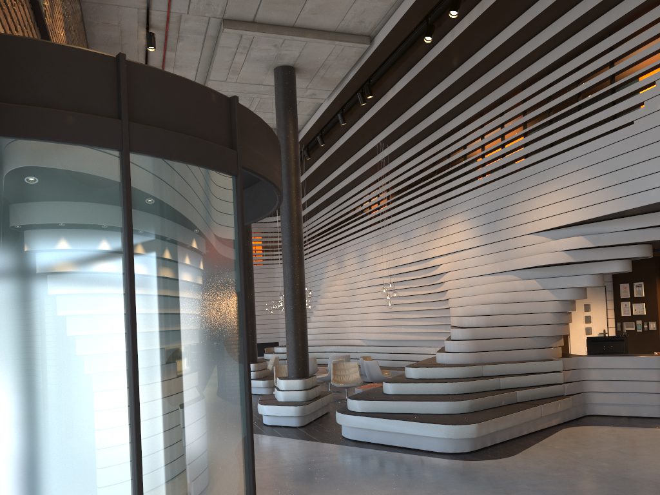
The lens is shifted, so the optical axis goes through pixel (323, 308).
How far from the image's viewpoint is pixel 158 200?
7.87 feet

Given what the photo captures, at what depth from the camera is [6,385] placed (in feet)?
6.73

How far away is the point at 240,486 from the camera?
269 centimetres

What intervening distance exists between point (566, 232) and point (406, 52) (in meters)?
3.99

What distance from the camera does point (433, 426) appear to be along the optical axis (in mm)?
6806

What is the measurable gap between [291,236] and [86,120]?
738 cm

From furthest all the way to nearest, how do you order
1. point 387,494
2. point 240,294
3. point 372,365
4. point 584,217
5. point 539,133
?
point 372,365
point 539,133
point 584,217
point 387,494
point 240,294

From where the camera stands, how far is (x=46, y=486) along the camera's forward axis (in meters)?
2.10

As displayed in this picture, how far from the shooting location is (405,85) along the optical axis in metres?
10.1

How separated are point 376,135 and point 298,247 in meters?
4.59

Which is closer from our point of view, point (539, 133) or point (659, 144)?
point (659, 144)

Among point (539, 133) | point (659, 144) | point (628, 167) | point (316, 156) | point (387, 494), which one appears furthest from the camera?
point (316, 156)

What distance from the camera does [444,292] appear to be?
12.1 m

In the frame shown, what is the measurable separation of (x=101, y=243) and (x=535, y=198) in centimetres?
793

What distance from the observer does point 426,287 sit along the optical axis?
12921mm

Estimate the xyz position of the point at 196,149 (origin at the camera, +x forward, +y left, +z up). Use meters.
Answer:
(2.54, 0.57, 0.71)

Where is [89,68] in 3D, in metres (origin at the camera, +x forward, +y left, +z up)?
(2.24, 0.92, 0.95)

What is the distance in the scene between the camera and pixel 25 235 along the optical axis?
2.10m

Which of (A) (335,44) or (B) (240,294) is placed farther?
(A) (335,44)

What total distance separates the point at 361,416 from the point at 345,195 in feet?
34.5

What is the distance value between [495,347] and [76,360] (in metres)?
7.38

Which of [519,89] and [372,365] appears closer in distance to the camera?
[519,89]

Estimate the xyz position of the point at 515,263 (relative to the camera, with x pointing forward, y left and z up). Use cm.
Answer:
(924, -312, 73)
